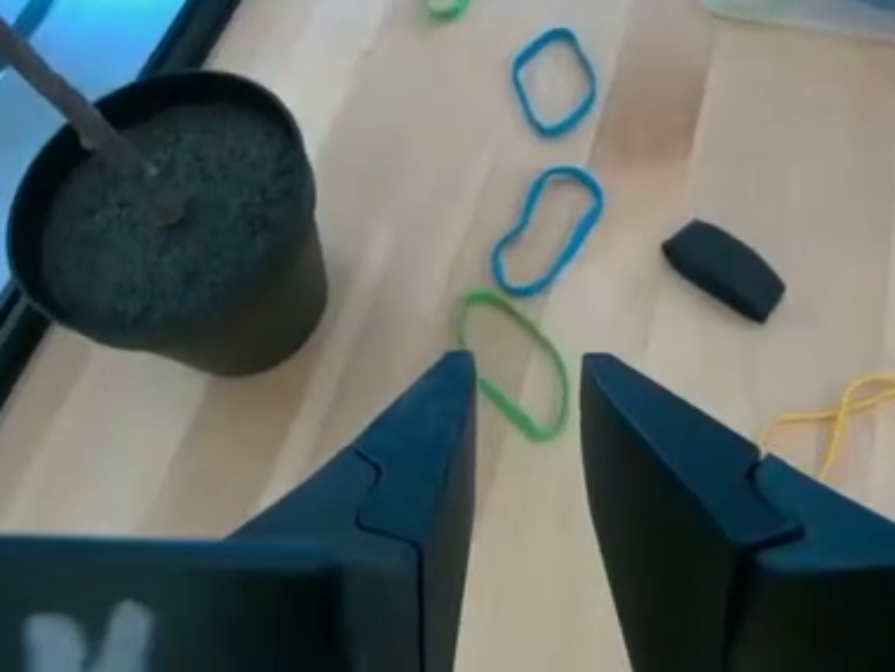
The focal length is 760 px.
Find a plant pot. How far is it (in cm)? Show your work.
Position in the image: (167, 250)
Endpoints: (10, 223), (315, 223)
Apparent span = 315 - 10 = 305 px
Actual span ≈ 12.3 cm
Distance from the camera = focal length × actual span / apparent span = 760 × 12.3 / 305 = 30.6 cm
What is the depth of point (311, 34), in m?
0.459
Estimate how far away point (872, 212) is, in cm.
34.6
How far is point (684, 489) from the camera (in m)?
0.068
